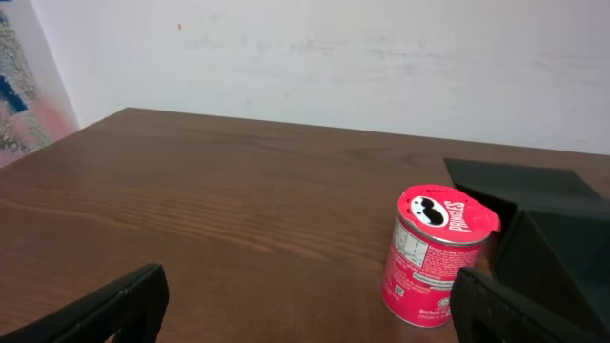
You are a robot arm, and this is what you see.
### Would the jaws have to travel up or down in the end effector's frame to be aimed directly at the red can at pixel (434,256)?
down

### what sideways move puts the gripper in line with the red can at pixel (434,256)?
9.3 centimetres to the right

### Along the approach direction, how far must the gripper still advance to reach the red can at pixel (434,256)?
10.4 centimetres

